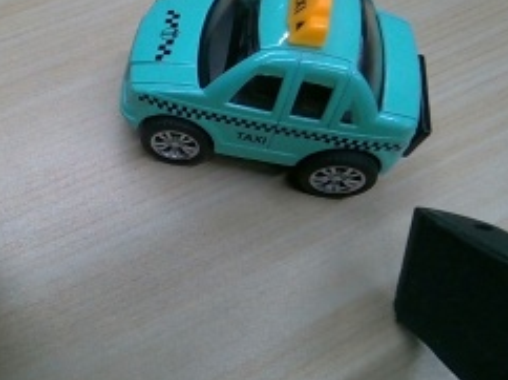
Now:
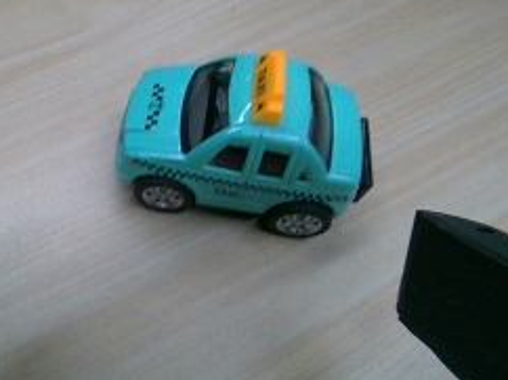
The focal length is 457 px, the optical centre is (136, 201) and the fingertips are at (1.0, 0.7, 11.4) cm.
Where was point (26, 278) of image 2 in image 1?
[12, 236]
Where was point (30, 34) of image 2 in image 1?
out of view
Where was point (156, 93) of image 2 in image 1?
[170, 20]
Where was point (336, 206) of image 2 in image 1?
[385, 157]
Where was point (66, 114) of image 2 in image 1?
[65, 53]
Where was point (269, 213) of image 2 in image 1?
[303, 164]
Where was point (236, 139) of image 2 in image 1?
[267, 67]
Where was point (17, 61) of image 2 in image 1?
out of view
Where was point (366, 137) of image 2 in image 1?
[423, 76]
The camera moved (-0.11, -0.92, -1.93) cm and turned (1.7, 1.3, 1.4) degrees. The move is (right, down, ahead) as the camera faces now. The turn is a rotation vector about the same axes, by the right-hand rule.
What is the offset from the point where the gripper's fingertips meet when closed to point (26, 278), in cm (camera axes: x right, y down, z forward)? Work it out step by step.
In image 1: (12, 236)
Lens distortion: small
With the camera's turn undone = (12, 236) rotated by (-1.7, -1.3, -1.4) degrees = (1, 253)
Disparity in x = 1 − 26 = -25 px
Pixels from centre = 1 − 136 = -135 px
Depth = (focal length × move right − pixels from centre × move ahead) ÷ disparity = (457 × (-0.11) − (-135) × (-1.93)) ÷ (-25) = (-50.27 − 260.55) ÷ (-25) = -310.82 ÷ (-25) = 12.4 cm
Right of the camera = (x − centre x) × depth ÷ focal length = (26 − 136) × 12.4 ÷ 457 = -3.0 cm
Down from the camera = (y − centre y) × depth ÷ focal length = (278 − 201) × 12.4 ÷ 457 = 2.1 cm
Offset = (right, down, depth) − fingertips = (-3.0, 2.1, 12.4) − (1.0, 0.7, 11.4) = (-4.0, 1.4, 1.0) cm
Between the fingers? maybe
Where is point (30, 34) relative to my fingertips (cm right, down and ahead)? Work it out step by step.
In image 1: out of view, so can't triangulate
Depth by eye ≈ 16.7 cm
Right of the camera = (x − centre x) × depth ÷ focal length = (30 − 136) × 16.7 ÷ 457 = -3.9 cm
Down from the camera = (y − centre y) × depth ÷ focal length = (34 − 201) × 16.7 ÷ 457 = -6.1 cm
Offset = (right, down, depth) − fingertips = (-3.9, -6.1, 16.7) − (1.0, 0.7, 11.4) = (-4.9, -6.8, 5.3) cm
Between the fingers? no
